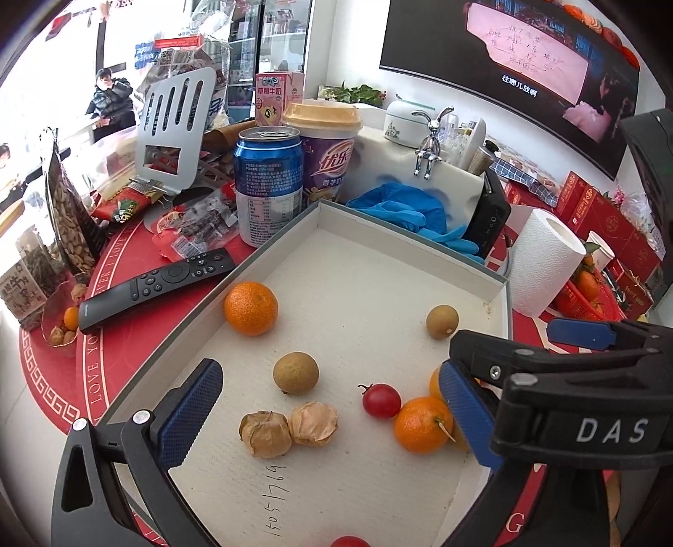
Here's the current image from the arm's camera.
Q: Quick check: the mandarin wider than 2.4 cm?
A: Yes
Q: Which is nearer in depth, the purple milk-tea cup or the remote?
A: the remote
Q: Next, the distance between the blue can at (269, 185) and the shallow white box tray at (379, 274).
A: 12.4 cm or so.
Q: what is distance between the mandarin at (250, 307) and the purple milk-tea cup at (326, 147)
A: 16.0 cm
